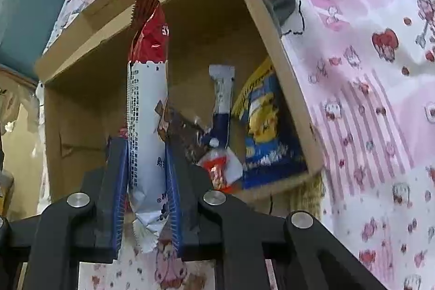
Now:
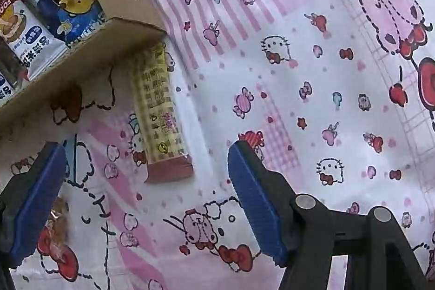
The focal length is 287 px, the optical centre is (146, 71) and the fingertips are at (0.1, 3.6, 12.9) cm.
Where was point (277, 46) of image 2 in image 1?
[402, 191]
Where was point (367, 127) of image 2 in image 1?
out of view
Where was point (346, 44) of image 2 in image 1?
out of view
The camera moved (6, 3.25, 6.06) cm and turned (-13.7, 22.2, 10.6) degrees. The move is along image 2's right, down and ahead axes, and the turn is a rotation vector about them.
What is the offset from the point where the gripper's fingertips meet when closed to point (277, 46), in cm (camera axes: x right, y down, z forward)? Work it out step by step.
Match in image 1: (402, 191)
Lens distortion: too large to triangulate
Depth ≈ 16.3 cm
Right of the camera ≈ 8.1 cm
Down from the camera ≈ -1.5 cm
Offset = (right, down, depth) - fingertips = (8.1, -1.5, 16.3) - (0.1, 3.6, 12.9) = (8.0, -5.1, 3.4) cm
Would closing now pinch that exact spot? no
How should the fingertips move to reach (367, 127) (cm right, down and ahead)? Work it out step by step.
Match in image 1: out of view, so can't triangulate
Depth ≈ 13.2 cm
Right of the camera ≈ 13.3 cm
Down from the camera ≈ 3.3 cm
Offset = (right, down, depth) - fingertips = (13.3, 3.3, 13.2) - (0.1, 3.6, 12.9) = (13.2, -0.3, 0.3) cm
Would closing now pinch that exact spot? no
